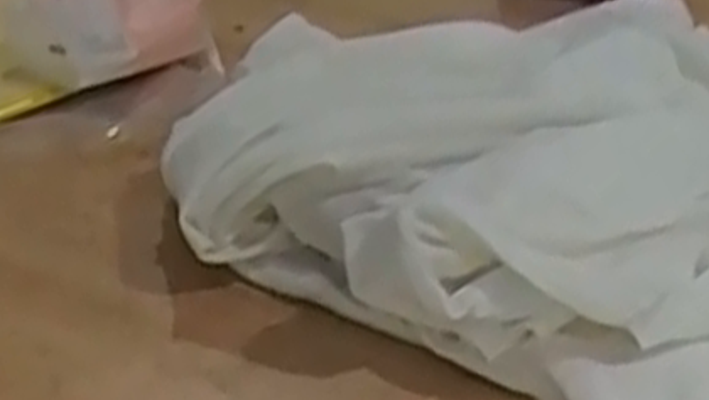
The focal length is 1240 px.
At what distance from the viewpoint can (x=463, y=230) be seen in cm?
54.5

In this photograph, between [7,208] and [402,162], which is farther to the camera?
[7,208]

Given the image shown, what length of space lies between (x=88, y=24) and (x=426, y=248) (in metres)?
0.378

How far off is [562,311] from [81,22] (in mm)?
387

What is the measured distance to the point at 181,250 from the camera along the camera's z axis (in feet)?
2.244

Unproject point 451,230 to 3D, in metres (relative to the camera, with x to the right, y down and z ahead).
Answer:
(0.042, 0.013, 0.542)

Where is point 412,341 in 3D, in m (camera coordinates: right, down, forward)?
(0.029, 0.072, 0.632)

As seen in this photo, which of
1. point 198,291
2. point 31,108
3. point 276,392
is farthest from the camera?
point 31,108

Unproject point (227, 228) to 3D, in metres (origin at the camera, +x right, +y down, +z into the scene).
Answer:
(-0.067, 0.015, 0.646)

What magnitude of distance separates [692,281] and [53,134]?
40.2cm

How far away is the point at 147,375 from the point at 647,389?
0.235 m

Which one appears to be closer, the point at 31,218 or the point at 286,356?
the point at 286,356

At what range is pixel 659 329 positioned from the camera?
58.3cm

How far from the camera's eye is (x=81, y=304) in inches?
25.95

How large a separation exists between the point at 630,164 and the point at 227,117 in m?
0.213

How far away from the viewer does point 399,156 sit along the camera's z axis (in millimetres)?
642

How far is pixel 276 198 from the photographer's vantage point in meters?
0.638

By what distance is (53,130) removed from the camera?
0.778 metres

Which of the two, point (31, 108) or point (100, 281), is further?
point (31, 108)

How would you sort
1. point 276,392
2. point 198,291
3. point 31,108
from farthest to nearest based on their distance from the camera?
1. point 31,108
2. point 198,291
3. point 276,392

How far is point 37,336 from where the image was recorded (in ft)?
2.090

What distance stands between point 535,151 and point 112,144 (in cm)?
29.8

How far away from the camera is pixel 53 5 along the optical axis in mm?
825
